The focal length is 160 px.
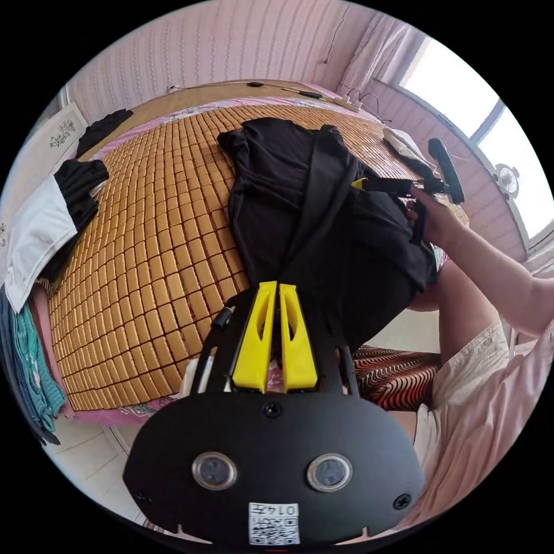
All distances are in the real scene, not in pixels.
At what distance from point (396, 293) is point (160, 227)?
0.445 m

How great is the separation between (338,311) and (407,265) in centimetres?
20.4

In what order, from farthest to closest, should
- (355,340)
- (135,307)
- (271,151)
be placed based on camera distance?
1. (271,151)
2. (355,340)
3. (135,307)

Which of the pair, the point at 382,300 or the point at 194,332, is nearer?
the point at 194,332

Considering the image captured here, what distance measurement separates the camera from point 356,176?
33.4cm

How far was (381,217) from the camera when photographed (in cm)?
30.3

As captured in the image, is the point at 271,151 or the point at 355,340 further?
the point at 271,151

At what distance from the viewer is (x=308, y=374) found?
6.3 centimetres

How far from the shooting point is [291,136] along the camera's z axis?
1.166 ft

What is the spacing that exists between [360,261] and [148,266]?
1.172ft

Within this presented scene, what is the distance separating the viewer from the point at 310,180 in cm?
30.1

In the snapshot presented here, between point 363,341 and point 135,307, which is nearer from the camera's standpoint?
point 135,307

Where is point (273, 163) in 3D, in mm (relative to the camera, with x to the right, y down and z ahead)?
(-15, -262, 302)

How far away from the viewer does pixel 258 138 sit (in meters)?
0.331

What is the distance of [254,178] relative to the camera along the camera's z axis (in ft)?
0.892

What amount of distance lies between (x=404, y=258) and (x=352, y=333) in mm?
205

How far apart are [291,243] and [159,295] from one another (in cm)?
21.7

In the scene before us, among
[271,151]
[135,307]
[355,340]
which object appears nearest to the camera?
[135,307]

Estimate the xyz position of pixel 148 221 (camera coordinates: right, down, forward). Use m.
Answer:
(-0.239, -0.112, 0.225)

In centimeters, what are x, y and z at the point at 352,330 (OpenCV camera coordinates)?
(11.6, 7.5, 23.6)

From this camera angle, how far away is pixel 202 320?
0.666ft

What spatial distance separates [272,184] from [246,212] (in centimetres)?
8.4

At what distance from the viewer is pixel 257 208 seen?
259 millimetres
